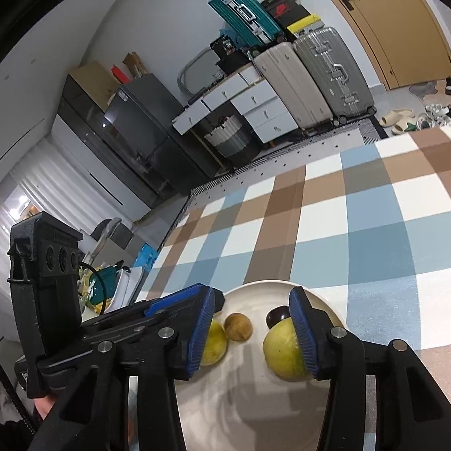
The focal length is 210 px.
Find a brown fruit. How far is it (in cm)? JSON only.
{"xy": [238, 328], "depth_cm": 19.0}
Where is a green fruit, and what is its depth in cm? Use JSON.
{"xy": [280, 346], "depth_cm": 13.1}
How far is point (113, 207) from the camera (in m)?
3.06
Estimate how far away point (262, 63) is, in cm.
112.5
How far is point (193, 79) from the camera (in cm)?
165.0
